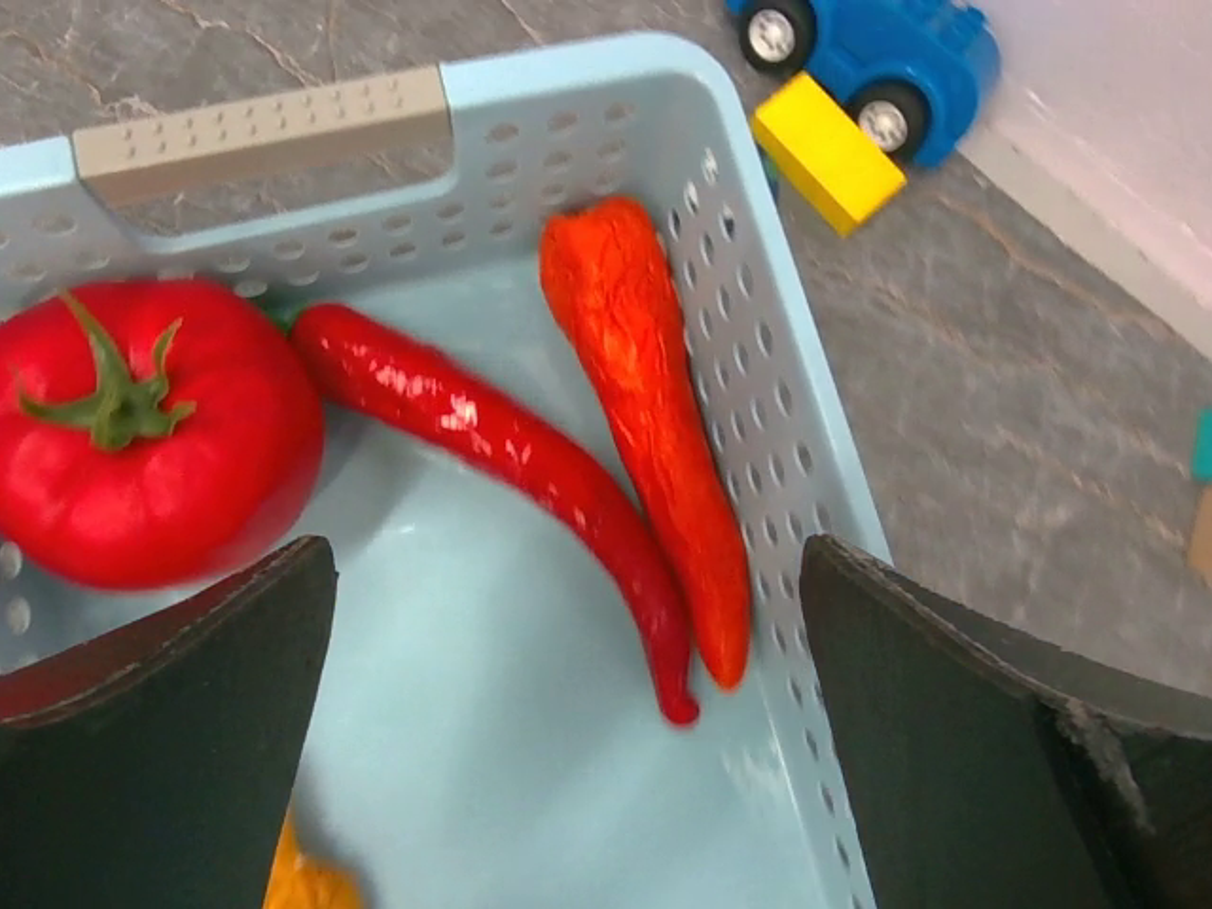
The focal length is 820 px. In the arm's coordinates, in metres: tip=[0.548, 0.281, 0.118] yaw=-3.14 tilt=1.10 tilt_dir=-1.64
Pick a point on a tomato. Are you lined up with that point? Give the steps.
Tomato: pixel (129, 455)
Where the gripper would land if it went straight down: (525, 580)
Error right in the image ≈ -0.093 m
Error up in the image ≈ 0.022 m
Image right, in the arm's axes = (cos(yaw), sin(yaw)) = (cos(-3.14), sin(-3.14)) = (-1.000, -0.002)
Image up, in the arm's axes = (-sin(yaw), cos(yaw)) = (0.002, -1.000)
Move = error right * image right + error up * image up = -0.093 * (-1.000, -0.002) + 0.022 * (0.002, -1.000) = (0.093, -0.022) m
Goal = tip + move = (0.548, 0.281) + (0.093, -0.022) = (0.641, 0.259) m
Length of the move = sqrt(0.093^2 + (-0.022)^2) = 0.096 m
Lined up (within 0.02 m)? 0.096 >= 0.02, so no
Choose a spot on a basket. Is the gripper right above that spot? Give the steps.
Basket: pixel (260, 122)
Where the gripper would land if it went straight down: (525, 580)
Error right in the image ≈ -0.065 m
Error up in the image ≈ 0.092 m
Image right, in the arm's axes = (cos(yaw), sin(yaw)) = (cos(-3.14), sin(-3.14)) = (-1.000, -0.002)
Image up, in the arm's axes = (-sin(yaw), cos(yaw)) = (0.002, -1.000)
Move = error right * image right + error up * image up = -0.065 * (-1.000, -0.002) + 0.092 * (0.002, -1.000) = (0.065, -0.092) m
Goal = tip + move = (0.548, 0.281) + (0.065, -0.092) = (0.613, 0.189) m
Length of the move = sqrt(0.065^2 + (-0.092)^2) = 0.113 m
Lined up (within 0.02 m)? 0.113 >= 0.02, so no
